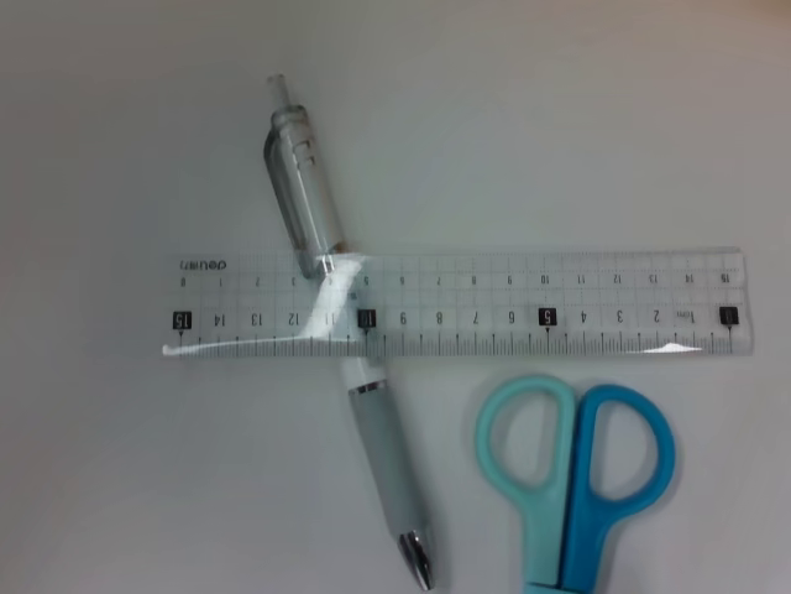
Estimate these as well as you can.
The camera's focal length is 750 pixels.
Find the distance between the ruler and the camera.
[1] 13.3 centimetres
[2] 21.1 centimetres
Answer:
2
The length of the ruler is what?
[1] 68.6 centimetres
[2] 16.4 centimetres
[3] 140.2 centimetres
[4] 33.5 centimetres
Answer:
2
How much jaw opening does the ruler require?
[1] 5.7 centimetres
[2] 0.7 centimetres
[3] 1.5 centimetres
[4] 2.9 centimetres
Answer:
4
